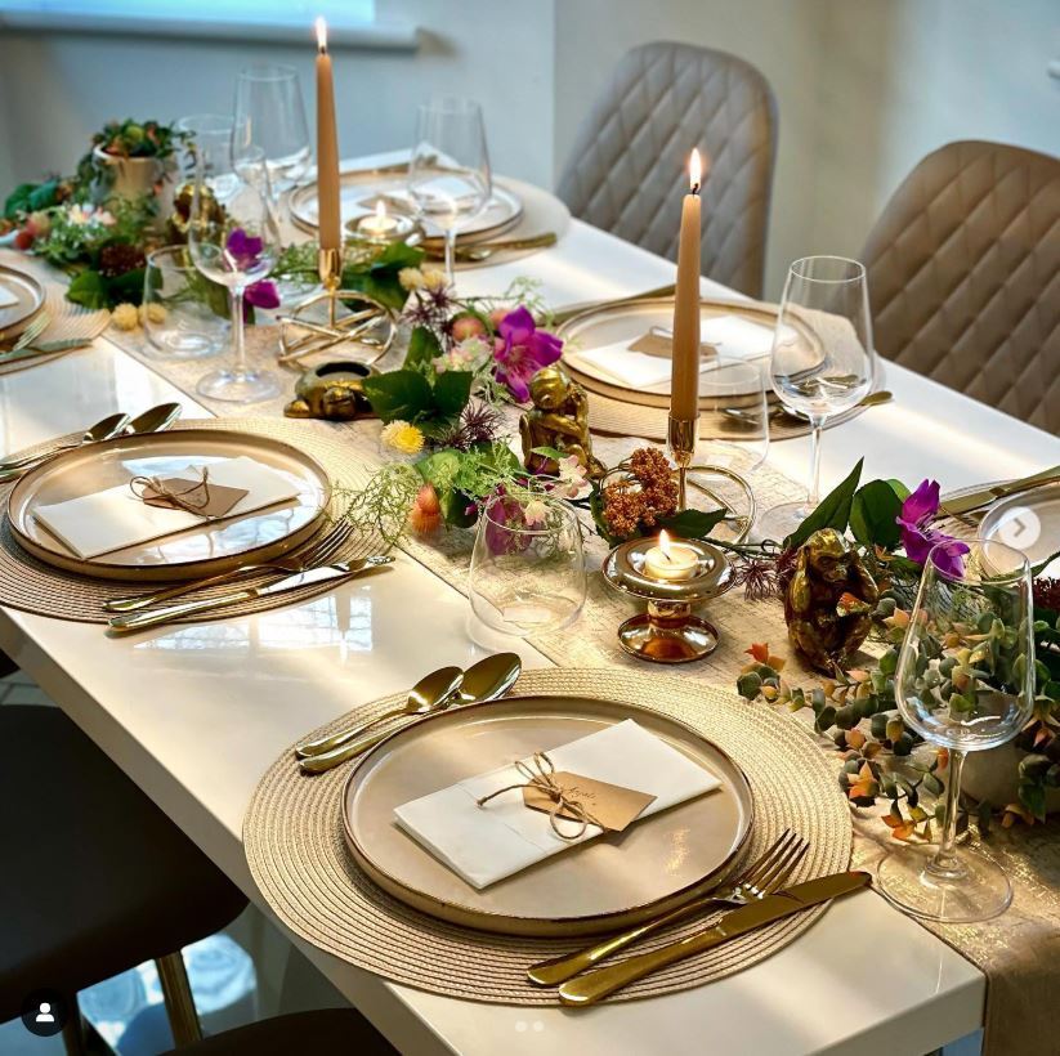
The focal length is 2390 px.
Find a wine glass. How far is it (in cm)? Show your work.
Position in the image: (964, 710)
Endpoints: (940, 918), (982, 540)
Apparent size = sqrt((982 - 940)**2 + (918 - 540)**2) = 380 px
Actual size ~ 22.3 cm
Distance from the camera = focal length * actual size / apparent size = 2390 * 22.3 / 380 = 140.3 cm
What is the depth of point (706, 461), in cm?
191.3
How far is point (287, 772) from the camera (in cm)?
156.1
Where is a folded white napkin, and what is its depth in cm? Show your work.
Position in the image: (531, 829)
Endpoints: (420, 842), (688, 757)
Apparent size = sqrt((688 - 420)**2 + (842 - 757)**2) = 281 px
Actual size ~ 17.4 cm
Distance from the camera = focal length * actual size / apparent size = 2390 * 17.4 / 281 = 148.0 cm
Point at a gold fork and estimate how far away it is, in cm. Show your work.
Position in the image: (730, 895)
Endpoints: (535, 983), (808, 849)
Apparent size = sqrt((808 - 535)**2 + (983 - 849)**2) = 304 px
Actual size ~ 18.3 cm
Distance from the camera = focal length * actual size / apparent size = 2390 * 18.3 / 304 = 143.9 cm
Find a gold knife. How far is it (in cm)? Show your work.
Position in the image: (709, 936)
Endpoints: (559, 998), (863, 872)
Apparent size = sqrt((863 - 559)**2 + (998 - 872)**2) = 329 px
Actual size ~ 19.3 cm
Distance from the camera = focal length * actual size / apparent size = 2390 * 19.3 / 329 = 140.2 cm
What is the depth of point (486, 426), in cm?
193.7
